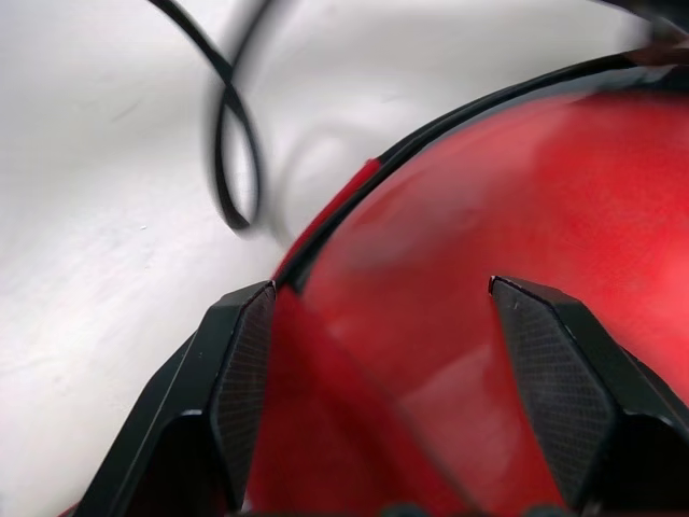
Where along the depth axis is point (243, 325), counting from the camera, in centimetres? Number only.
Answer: 7.5
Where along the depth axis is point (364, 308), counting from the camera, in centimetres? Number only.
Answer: 10.5
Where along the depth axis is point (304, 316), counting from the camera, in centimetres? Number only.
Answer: 10.6
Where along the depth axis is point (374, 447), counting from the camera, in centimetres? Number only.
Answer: 8.8
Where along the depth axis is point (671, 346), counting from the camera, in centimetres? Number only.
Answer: 9.2
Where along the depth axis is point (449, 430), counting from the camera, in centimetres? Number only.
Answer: 9.2
